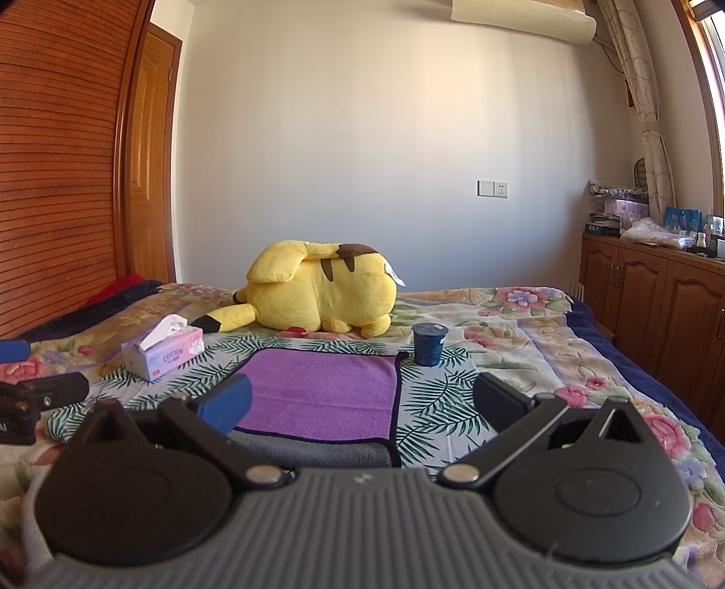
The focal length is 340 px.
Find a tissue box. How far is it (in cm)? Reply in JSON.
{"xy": [152, 363], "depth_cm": 49.4}
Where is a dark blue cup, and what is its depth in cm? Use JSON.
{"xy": [429, 336], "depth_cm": 59.1}
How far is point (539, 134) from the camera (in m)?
1.54
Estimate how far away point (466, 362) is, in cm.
61.9
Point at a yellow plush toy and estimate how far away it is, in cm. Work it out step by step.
Pixel: (333, 287)
Edge pixels: (296, 327), (299, 241)
Apparent size = sqrt((299 - 296)^2 + (327 - 241)^2) = 86 px
Real size ≈ 21.6 cm
Distance from the camera = focal length * real size / apparent size = 340 * 21.6 / 86 = 85.4 cm
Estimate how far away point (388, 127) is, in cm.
164.0
